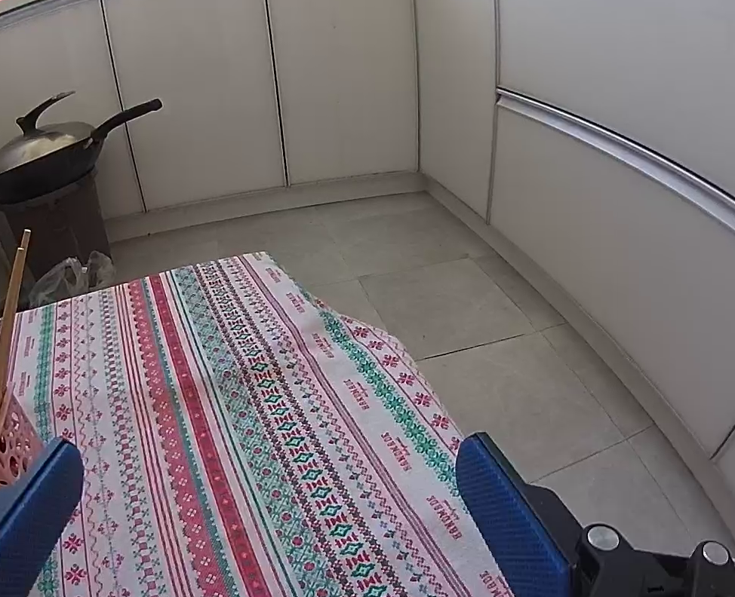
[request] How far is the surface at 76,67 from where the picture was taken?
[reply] 882 mm
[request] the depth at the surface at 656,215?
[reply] 596 mm
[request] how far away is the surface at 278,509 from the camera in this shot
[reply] 307 mm
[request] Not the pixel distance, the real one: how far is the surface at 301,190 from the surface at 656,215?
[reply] 958 mm
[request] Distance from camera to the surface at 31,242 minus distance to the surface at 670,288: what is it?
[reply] 250 mm
